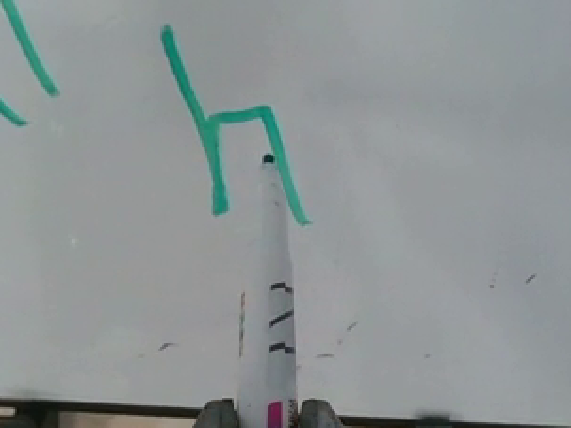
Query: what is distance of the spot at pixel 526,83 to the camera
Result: roughly 19.8 cm
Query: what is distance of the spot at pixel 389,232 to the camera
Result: roughly 23.2 cm
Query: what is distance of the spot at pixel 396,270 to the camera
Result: roughly 24.1 cm
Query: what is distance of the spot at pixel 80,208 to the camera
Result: roughly 24.0 cm
